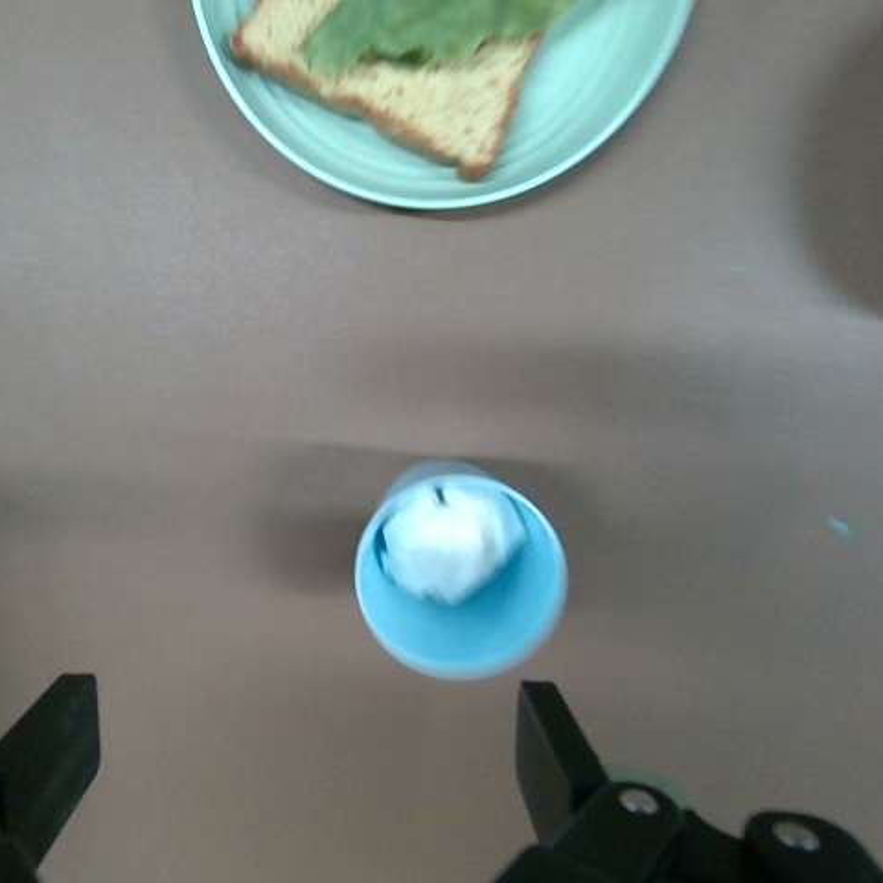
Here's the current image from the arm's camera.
Sideways distance, fingertips to the sky blue cup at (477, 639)?
A: right by 6.0 centimeters
B: left by 6.0 centimeters
Answer:
A
How far away along the pointing direction is the sky blue cup from the gripper fingertips?
A: 12.2 centimeters
B: 19.1 centimeters
C: 7.9 centimeters
Answer:
A
